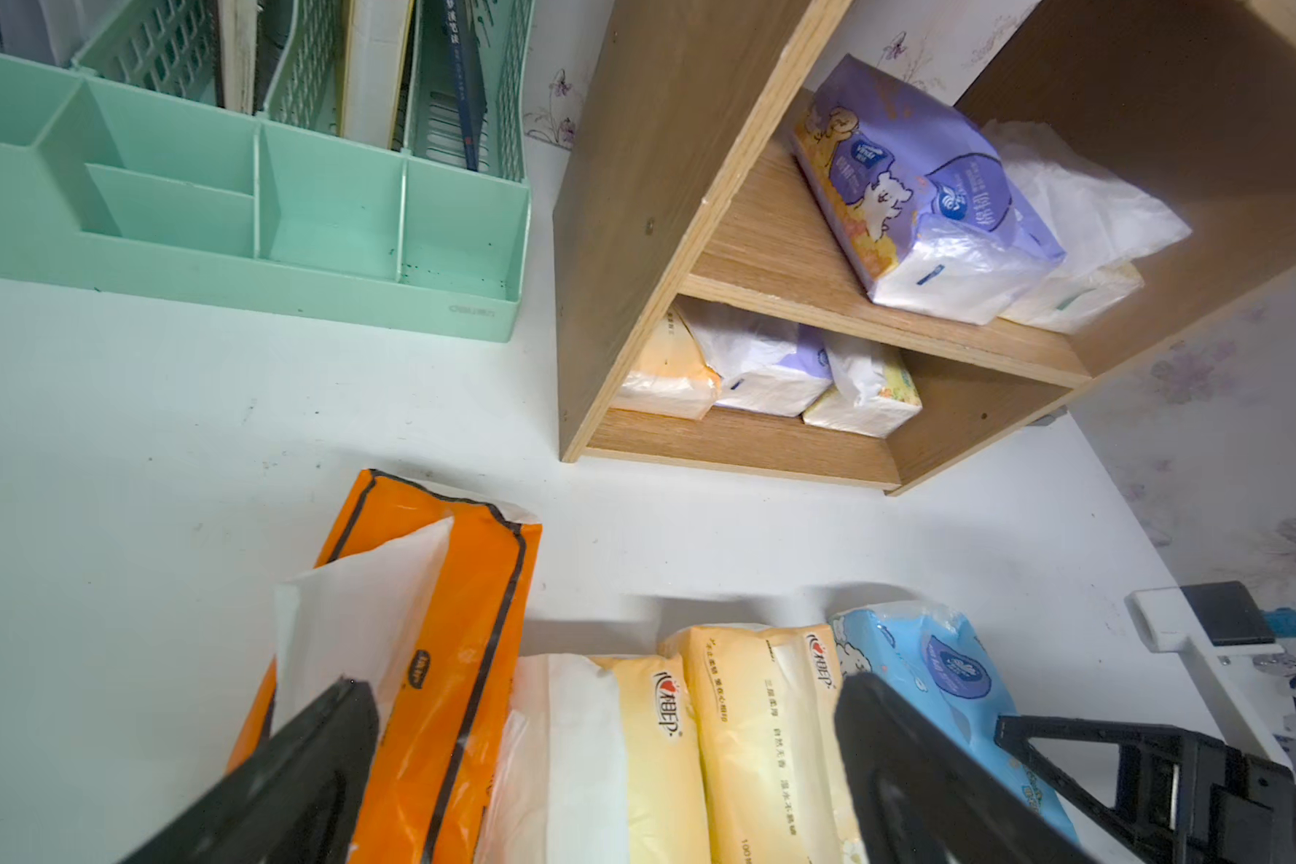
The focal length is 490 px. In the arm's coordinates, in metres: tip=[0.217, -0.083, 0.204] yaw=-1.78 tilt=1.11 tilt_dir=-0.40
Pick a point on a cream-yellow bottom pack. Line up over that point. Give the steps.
Cream-yellow bottom pack: at (597, 786)
Where the gripper would land: (493, 740)
Gap right in the picture ~ 0.046 m
Gap up in the picture ~ -0.014 m
Picture right, in the arm's axes = (cos(yaw), sin(yaw)) = (cos(-1.78), sin(-1.78)) = (-0.208, -0.978)
Picture up, in the arm's axes = (-sin(yaw), cos(yaw)) = (0.978, -0.208)
Move = gap right * picture right + gap up * picture up = 0.046 * (-0.208, -0.978) + (-0.014) * (0.978, -0.208) = (-0.023, -0.042) m
New position = tip + move = (0.217, -0.083) + (-0.023, -0.042) = (0.194, -0.125) m
Length of the move = sqrt((-0.023)**2 + (-0.042)**2) = 0.048 m
Lined up already (within 0.02 m)? 0.048 >= 0.02, so no
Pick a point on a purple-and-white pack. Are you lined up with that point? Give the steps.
Purple-and-white pack: at (946, 240)
Where the gripper would land: (493, 740)
Gap right in the picture ~ 0.170 m
Gap up in the picture ~ 0.192 m
Picture right, in the arm's axes = (cos(yaw), sin(yaw)) = (cos(-1.78), sin(-1.78)) = (-0.208, -0.978)
Picture up, in the arm's axes = (-sin(yaw), cos(yaw)) = (0.978, -0.208)
Move = gap right * picture right + gap up * picture up = 0.170 * (-0.208, -0.978) + 0.192 * (0.978, -0.208) = (0.152, -0.206) m
New position = tip + move = (0.217, -0.083) + (0.152, -0.206) = (0.369, -0.289) m
Length of the move = sqrt(0.152**2 + (-0.206)**2) = 0.256 m
Lined up (within 0.02 m)? 0.256 >= 0.02, so no
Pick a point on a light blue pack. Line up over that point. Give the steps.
Light blue pack: at (912, 640)
Where the gripper would land: (493, 740)
Gap right in the picture ~ 0.271 m
Gap up in the picture ~ 0.059 m
Picture right, in the arm's axes = (cos(yaw), sin(yaw)) = (cos(-1.78), sin(-1.78)) = (-0.208, -0.978)
Picture up, in the arm's axes = (-sin(yaw), cos(yaw)) = (0.978, -0.208)
Move = gap right * picture right + gap up * picture up = 0.271 * (-0.208, -0.978) + 0.059 * (0.978, -0.208) = (0.001, -0.277) m
New position = tip + move = (0.217, -0.083) + (0.001, -0.277) = (0.218, -0.360) m
Length of the move = sqrt(0.001**2 + (-0.277)**2) = 0.277 m
Lined up already (within 0.02 m)? 0.277 >= 0.02, so no
